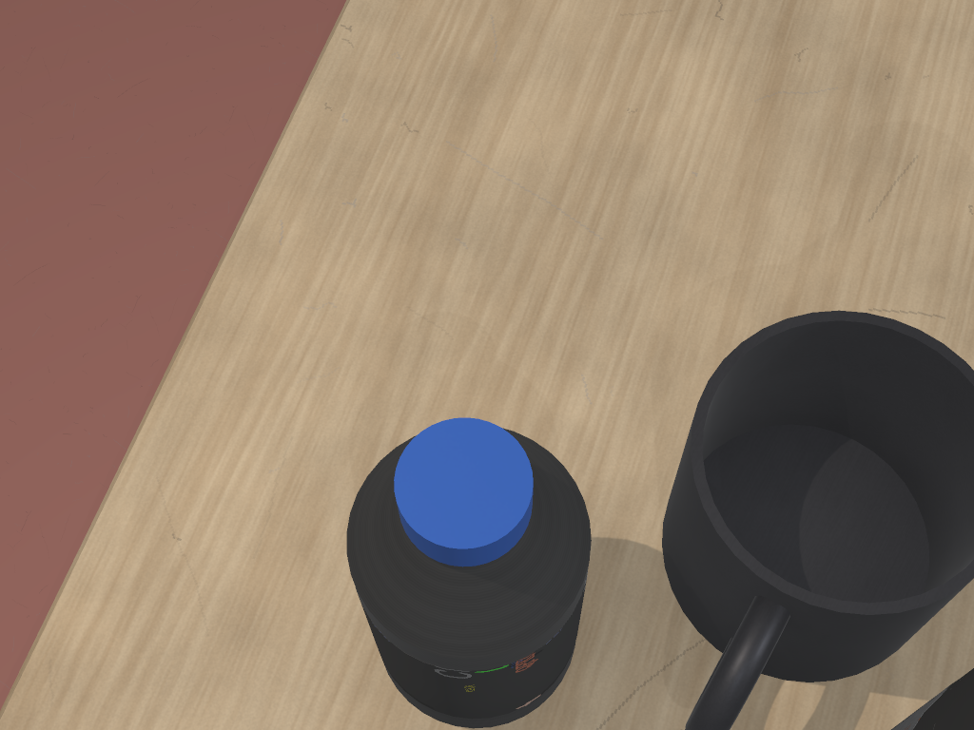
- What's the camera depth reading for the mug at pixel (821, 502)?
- It's 43.0 cm away.
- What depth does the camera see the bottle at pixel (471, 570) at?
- Close to 31.4 cm.
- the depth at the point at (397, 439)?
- That's 44.5 cm.
